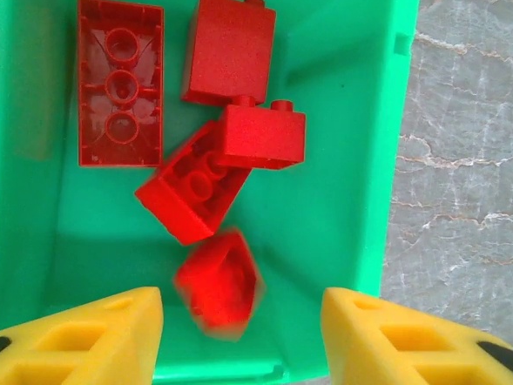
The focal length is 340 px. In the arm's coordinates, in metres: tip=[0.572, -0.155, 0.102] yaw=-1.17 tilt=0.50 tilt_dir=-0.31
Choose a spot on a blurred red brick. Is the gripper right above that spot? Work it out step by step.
Blurred red brick: at (218, 286)
Going straight down, the gripper lands at: (209, 262)
Gap right in the image ≈ 0.003 m
Gap up in the image ≈ -0.009 m
Image right, in the arm's axes = (cos(yaw), sin(yaw)) = (cos(-1.17), sin(-1.17)) = (0.390, -0.921)
Image up, in the arm's axes = (-sin(yaw), cos(yaw)) = (0.921, 0.390)
Move = gap right × image right + gap up × image up = 0.003 × (0.390, -0.921) + (-0.009) × (0.921, 0.390) = (-0.007, -0.006) m
Target = tip + move = (0.572, -0.155) + (-0.007, -0.006) = (0.565, -0.161) m
Distance to move = √((-0.007)² + (-0.006)²) = 0.009 m
Lined up (within 0.02 m)? 0.009 < 0.02, so yes
